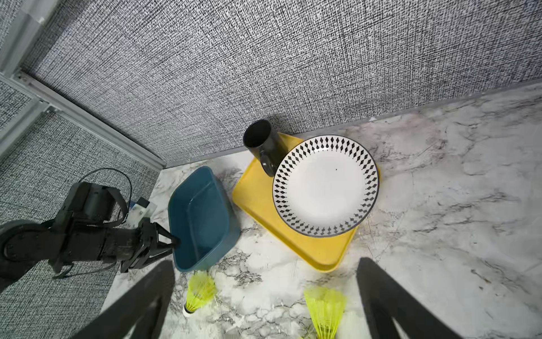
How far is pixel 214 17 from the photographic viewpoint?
0.358 meters

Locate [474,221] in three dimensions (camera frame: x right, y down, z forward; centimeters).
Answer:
(30.7, 7.7, 27.5)

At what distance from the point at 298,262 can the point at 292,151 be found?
219 mm

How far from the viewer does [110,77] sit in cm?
51.6

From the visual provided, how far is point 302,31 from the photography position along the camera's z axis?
344 millimetres

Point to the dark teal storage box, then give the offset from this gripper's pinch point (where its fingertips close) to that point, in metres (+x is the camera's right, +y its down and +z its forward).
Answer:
(202, 217), offset (-0.180, 0.091, 0.454)

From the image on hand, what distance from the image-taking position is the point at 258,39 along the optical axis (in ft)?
1.222

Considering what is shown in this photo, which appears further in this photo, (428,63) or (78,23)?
(78,23)

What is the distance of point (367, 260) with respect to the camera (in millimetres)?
89

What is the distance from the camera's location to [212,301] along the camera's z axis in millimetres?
413

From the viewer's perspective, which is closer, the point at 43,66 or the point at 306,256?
the point at 306,256

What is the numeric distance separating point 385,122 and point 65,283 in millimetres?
979

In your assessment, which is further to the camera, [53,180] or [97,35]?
[53,180]

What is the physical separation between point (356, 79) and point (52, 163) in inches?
34.55

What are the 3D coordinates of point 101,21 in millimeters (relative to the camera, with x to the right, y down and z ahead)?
(-343, -280, 398)

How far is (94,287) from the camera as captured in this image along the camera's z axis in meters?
0.633

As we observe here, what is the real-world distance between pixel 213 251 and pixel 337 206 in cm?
27.1

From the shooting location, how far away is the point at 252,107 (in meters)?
0.516
